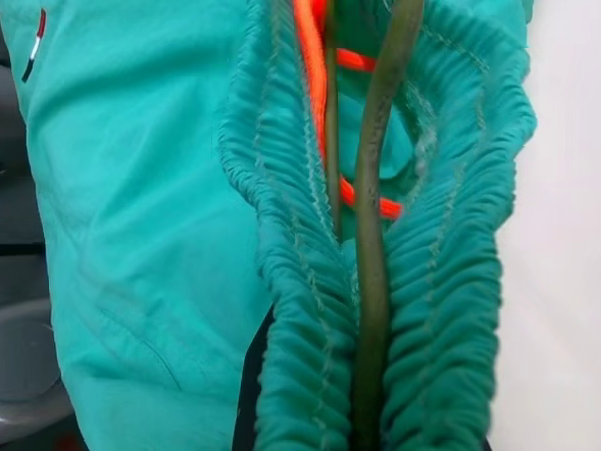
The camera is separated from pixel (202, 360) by 131 millimetres.
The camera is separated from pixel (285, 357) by 61 millimetres.
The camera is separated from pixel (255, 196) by 87 millimetres.
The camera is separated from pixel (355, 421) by 65 millimetres.
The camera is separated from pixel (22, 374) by 276 millimetres.
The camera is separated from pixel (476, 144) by 85 millimetres.
